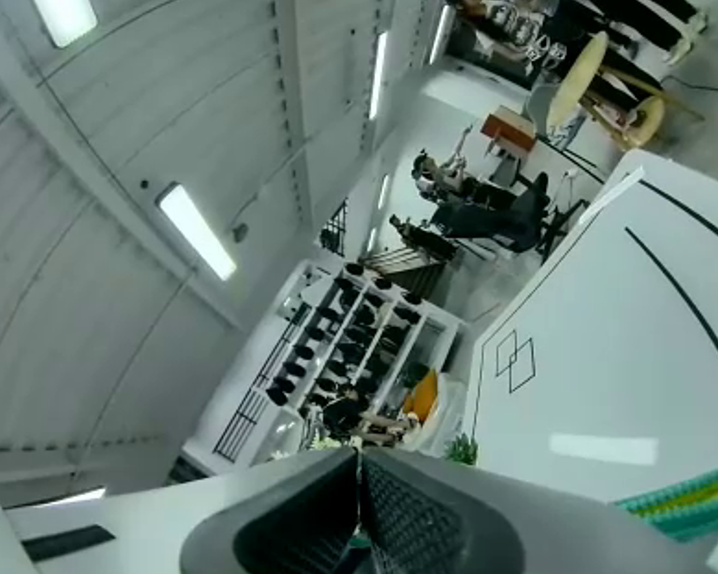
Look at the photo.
[request] i need the depth for the spot at x=438, y=370
[reply] 3.11 m.
[request] What's the as-the-crow-flies distance from the spot at x=438, y=370 to the spot at x=320, y=165?
[reply] 3.24 m.
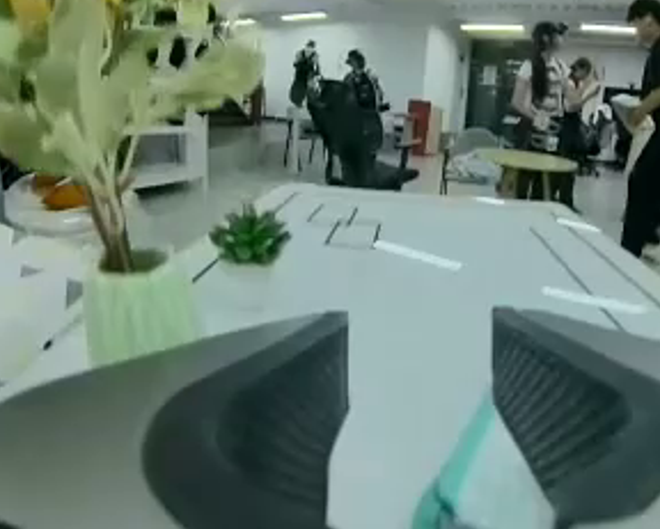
[request] i need the depth for the spot at x=393, y=65
[reply] 4.25 m.
[request] What's the as-the-crow-flies distance from the spot at x=393, y=65 to the spot at x=484, y=170?
[reply] 2.96 m.
